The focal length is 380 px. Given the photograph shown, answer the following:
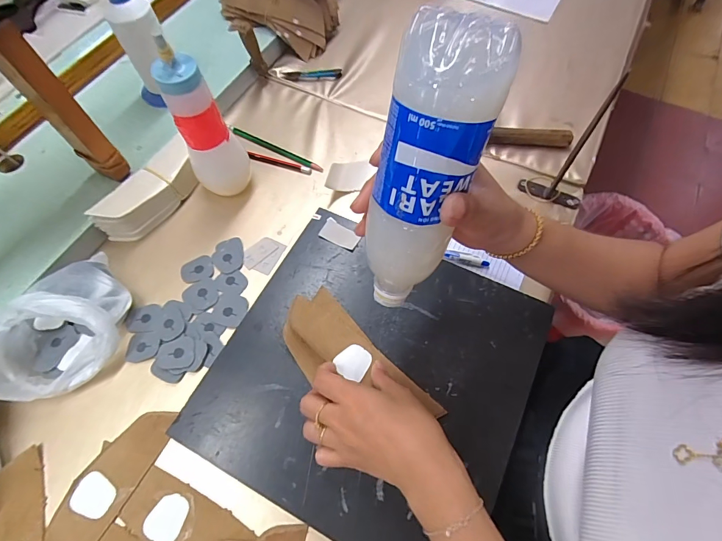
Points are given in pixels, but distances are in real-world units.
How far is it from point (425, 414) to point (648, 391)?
0.150 meters

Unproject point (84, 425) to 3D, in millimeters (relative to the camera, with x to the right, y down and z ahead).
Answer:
(-285, 160, 394)

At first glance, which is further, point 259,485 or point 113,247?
point 113,247

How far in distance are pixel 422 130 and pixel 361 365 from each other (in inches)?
9.91

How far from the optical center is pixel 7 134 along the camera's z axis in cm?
51.5

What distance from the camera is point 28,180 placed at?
0.505m

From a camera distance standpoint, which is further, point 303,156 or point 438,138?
point 303,156

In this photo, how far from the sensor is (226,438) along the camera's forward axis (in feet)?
1.205

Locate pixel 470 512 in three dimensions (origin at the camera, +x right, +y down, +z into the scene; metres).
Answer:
(0.077, 0.170, 0.268)

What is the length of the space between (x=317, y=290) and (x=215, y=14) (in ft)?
1.802

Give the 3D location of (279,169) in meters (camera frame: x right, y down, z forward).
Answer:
(-0.116, -0.144, 0.546)

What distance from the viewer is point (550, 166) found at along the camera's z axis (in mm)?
533

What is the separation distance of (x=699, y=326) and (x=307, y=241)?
0.365 meters

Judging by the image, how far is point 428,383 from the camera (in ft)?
1.276

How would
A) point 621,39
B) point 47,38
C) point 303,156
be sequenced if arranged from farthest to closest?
point 621,39 → point 47,38 → point 303,156

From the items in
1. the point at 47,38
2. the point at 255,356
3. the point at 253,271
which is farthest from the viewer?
the point at 47,38

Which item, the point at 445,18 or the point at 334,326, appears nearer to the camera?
the point at 445,18

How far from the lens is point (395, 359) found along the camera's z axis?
1.317 ft

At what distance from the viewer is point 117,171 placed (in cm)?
49.3

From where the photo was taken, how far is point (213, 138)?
44.3cm

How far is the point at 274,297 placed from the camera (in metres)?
0.432

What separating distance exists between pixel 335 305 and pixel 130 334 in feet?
0.781

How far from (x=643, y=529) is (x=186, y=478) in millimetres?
368
